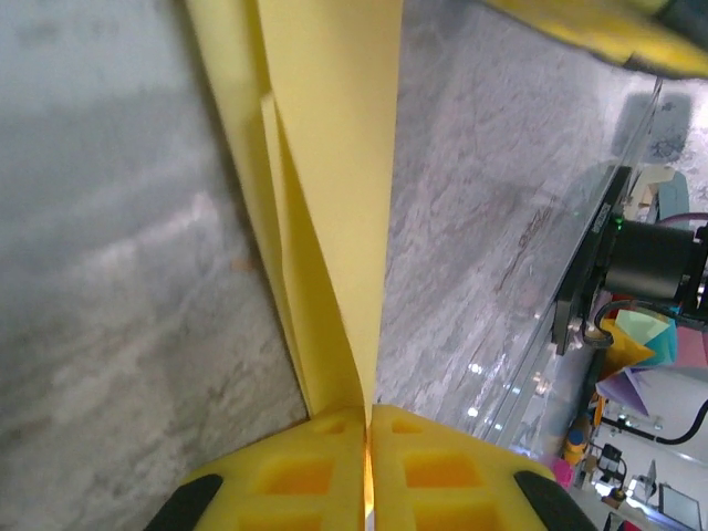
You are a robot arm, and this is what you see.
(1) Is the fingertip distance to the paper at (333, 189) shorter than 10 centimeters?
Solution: Yes
